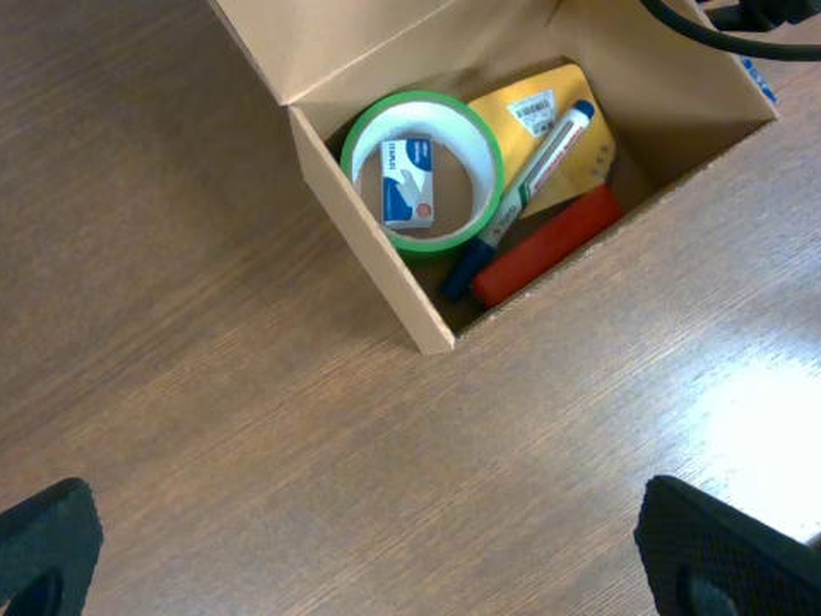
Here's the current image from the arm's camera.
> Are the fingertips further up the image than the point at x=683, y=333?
no
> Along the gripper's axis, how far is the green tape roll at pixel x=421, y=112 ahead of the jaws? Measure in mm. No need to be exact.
261
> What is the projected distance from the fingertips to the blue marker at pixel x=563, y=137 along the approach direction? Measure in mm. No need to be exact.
276
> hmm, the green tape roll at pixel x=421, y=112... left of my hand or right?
right
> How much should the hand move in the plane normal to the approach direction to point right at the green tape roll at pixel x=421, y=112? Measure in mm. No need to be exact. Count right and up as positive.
[26, 34]
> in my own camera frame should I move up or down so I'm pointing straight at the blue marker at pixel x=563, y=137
up
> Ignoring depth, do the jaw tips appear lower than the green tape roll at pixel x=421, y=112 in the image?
yes
